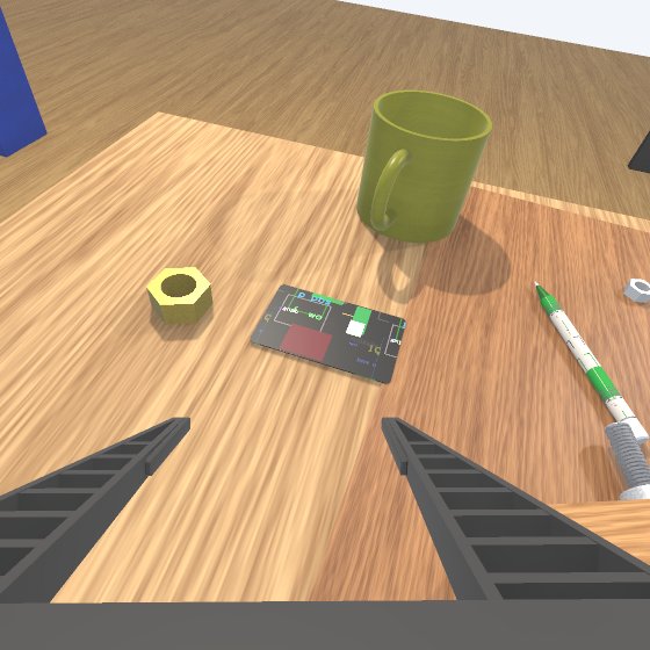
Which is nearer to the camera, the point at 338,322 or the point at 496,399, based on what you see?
the point at 496,399

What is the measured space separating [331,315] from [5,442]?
0.181 metres

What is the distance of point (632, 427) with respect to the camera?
0.766 ft

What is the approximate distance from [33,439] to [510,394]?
0.248m

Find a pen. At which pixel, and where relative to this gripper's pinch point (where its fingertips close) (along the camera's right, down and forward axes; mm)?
(591, 366), offset (171, -8, 114)

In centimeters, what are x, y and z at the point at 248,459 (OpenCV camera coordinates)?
(-3.7, 6.5, 21.2)

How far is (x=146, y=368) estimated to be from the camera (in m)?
0.241

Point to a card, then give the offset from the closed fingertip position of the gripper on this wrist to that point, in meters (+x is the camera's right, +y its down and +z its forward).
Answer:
(331, 333), offset (0.017, -0.028, 0.121)

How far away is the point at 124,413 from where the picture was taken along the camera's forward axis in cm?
22.2

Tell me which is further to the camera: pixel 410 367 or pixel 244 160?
pixel 244 160

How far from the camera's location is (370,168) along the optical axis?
32.3 centimetres

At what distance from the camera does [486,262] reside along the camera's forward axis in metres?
0.332

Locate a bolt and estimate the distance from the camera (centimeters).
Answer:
[629,461], 21.2 centimeters

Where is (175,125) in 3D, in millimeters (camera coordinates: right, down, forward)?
(-149, -199, 440)

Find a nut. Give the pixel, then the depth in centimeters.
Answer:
[175,287], 27.6 centimeters

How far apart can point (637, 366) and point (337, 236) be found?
21.9 cm

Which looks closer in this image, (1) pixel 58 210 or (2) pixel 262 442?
(2) pixel 262 442

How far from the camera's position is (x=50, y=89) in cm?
206.5

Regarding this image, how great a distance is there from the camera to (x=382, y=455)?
0.218 meters

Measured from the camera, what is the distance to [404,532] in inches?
7.63

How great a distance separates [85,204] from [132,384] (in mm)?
181

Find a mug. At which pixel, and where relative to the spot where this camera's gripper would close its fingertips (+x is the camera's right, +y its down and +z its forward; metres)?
[426, 159], offset (0.080, -0.143, 0.145)
